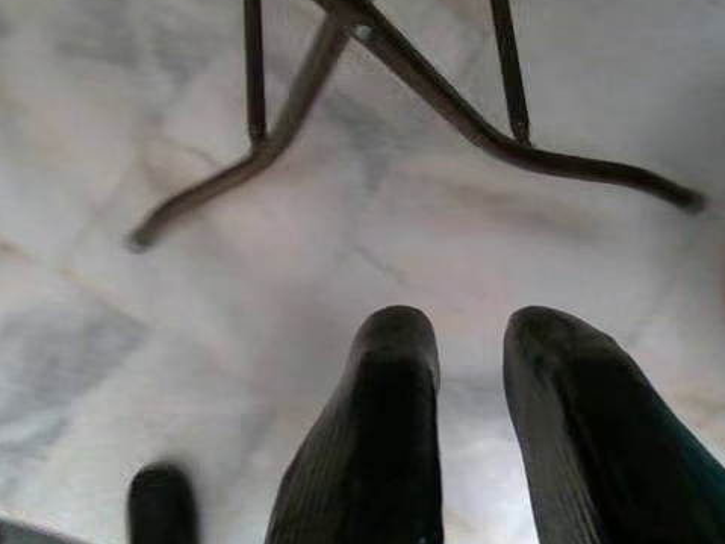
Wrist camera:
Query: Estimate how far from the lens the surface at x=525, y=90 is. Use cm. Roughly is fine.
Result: 73 cm
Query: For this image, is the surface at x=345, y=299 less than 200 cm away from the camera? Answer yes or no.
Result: Yes
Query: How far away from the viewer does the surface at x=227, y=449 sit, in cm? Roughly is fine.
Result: 66 cm
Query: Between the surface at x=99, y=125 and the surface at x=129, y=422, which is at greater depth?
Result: The surface at x=99, y=125
